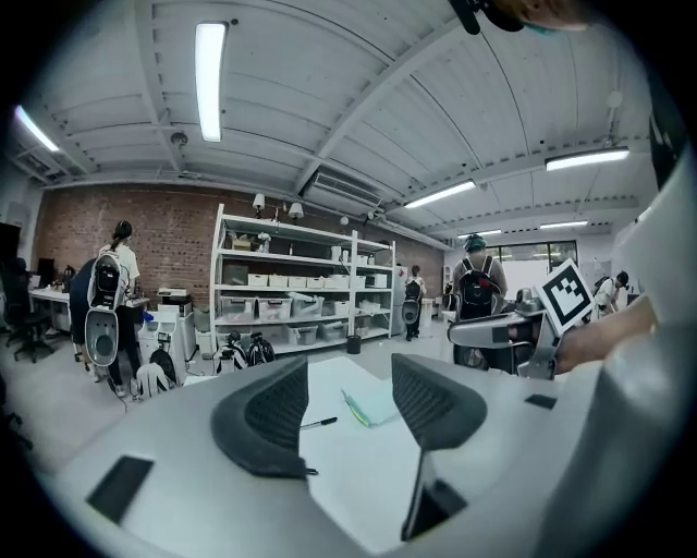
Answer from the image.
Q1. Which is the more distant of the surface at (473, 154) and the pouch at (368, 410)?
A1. the surface at (473, 154)

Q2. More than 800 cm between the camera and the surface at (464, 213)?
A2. no

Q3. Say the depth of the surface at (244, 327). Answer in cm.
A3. 189 cm

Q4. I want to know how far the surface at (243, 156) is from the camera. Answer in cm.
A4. 184 cm

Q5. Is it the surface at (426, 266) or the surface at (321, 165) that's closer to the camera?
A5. the surface at (321, 165)

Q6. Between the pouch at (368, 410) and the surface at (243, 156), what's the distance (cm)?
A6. 305 cm

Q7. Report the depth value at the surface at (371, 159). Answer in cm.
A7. 204 cm

